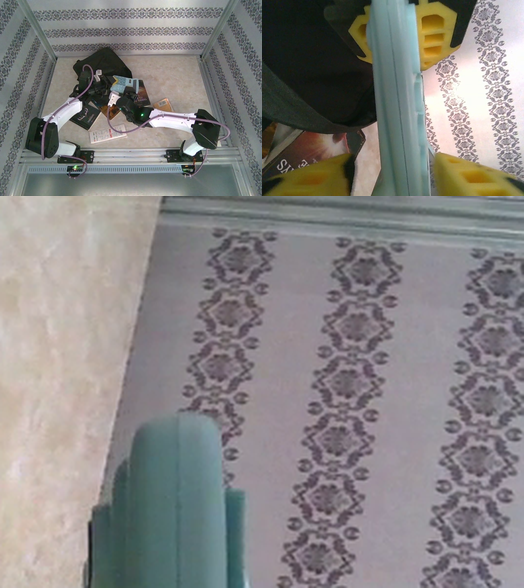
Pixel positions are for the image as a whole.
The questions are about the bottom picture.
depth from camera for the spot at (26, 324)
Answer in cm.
~52.0 centimeters
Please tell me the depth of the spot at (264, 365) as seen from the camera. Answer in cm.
~81.9 centimeters
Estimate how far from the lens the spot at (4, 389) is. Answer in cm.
~50.0 centimeters
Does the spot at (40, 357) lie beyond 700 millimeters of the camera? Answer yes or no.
No
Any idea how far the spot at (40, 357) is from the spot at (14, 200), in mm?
~114 millimeters
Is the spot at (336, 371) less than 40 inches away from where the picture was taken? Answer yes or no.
Yes
